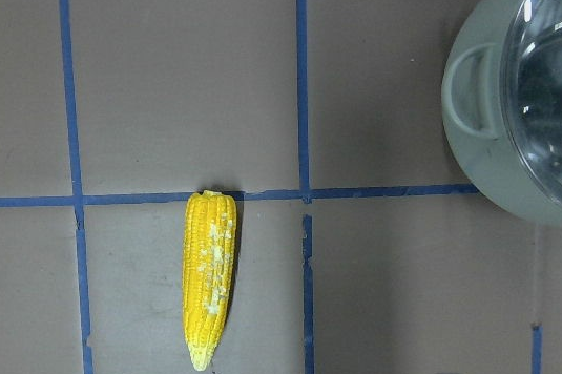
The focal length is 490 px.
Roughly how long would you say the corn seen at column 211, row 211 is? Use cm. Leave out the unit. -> 18.2
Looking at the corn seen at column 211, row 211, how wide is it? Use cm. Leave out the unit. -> 4.7
